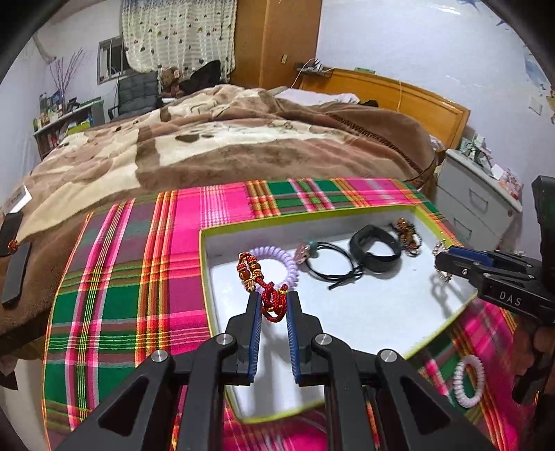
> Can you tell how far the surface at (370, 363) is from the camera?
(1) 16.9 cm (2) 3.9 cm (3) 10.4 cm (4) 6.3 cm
(4)
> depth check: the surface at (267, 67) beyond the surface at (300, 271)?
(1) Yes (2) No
(1)
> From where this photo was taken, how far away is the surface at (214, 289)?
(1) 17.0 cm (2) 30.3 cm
(1)
